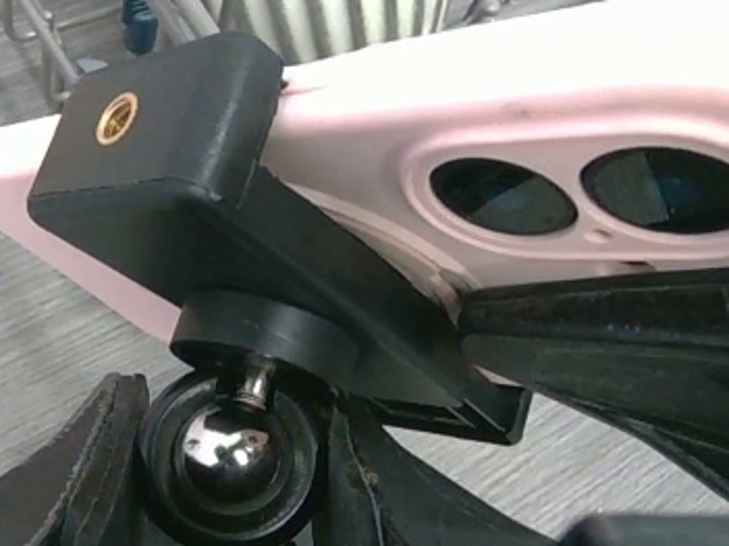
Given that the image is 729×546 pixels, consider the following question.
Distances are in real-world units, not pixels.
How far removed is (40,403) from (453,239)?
21.3cm

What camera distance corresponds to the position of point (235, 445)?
0.357 feet

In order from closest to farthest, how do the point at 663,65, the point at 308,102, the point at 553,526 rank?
the point at 663,65 → the point at 308,102 → the point at 553,526

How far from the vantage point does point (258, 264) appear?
101 millimetres

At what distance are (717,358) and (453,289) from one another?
38 mm

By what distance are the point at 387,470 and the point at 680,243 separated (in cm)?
4.2

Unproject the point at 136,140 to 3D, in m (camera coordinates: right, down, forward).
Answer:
(-0.027, -0.016, 0.094)

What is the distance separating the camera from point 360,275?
0.363 ft

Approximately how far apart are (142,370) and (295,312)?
195mm

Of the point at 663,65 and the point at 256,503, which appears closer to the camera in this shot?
the point at 663,65

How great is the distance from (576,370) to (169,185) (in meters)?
0.057

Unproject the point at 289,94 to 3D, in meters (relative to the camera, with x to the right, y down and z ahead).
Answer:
(-0.009, -0.021, 0.098)

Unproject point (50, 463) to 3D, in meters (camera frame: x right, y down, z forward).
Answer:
(-0.039, 0.024, 0.096)

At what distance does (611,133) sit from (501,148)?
0.44 inches

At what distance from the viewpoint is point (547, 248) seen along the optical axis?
0.099 m

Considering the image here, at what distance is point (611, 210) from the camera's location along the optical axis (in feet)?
0.294

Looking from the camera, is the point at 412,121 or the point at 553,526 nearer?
the point at 412,121

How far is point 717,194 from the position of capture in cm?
8.3

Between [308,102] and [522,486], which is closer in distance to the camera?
[308,102]

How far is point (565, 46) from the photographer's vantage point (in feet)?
0.260

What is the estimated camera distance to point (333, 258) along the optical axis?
10.6 cm

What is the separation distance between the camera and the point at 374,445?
110 millimetres

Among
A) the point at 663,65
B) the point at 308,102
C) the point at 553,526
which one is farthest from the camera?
the point at 553,526
